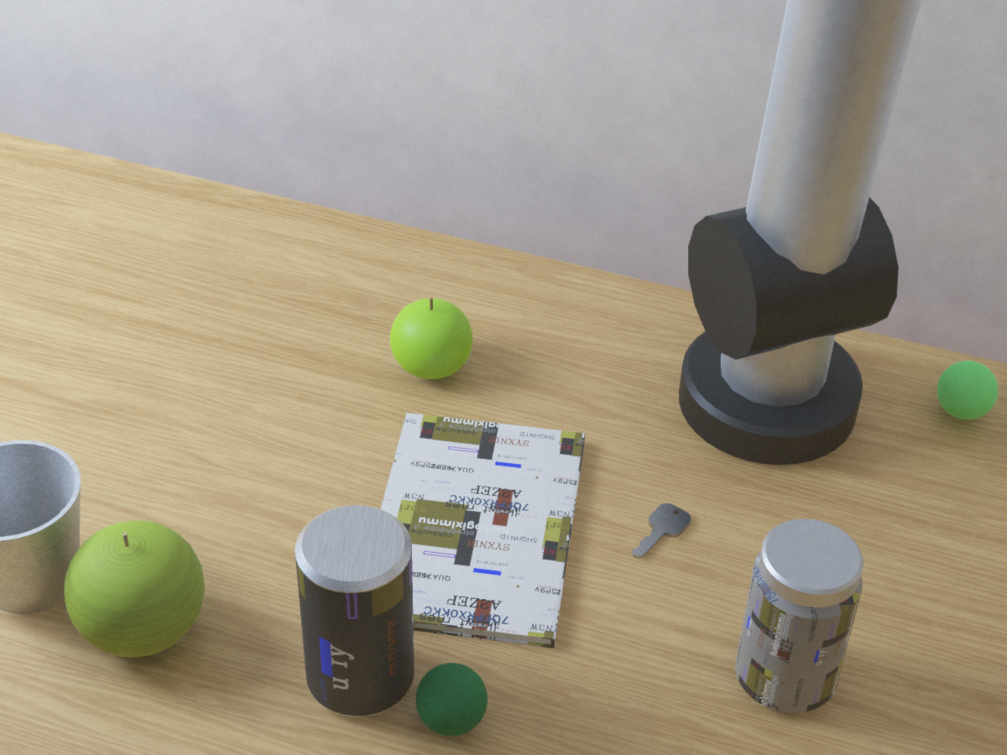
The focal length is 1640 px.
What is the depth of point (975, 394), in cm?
116.5
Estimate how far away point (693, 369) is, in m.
1.176
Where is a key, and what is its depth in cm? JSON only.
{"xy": [663, 527], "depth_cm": 110.3}
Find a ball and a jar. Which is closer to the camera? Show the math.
Ball: pixel (967, 390), depth: about 116.6 cm
Jar: pixel (799, 615), depth: about 93.1 cm
Comparison: 93.1 < 116.6
Answer: jar
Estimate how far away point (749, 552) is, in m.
1.093
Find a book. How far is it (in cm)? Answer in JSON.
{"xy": [486, 524], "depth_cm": 109.3}
